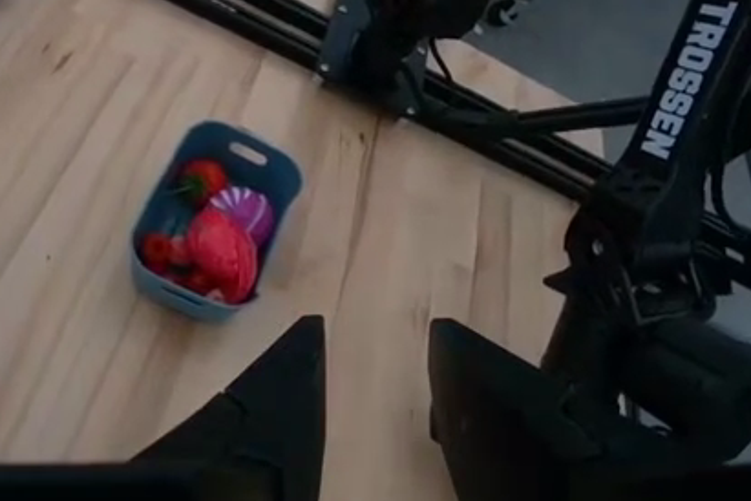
(1) Does the teal tupperware located at column 159, row 218 lie closer than 80 centimetres to the tips of the claw? Reply YES or NO.
Solution: YES
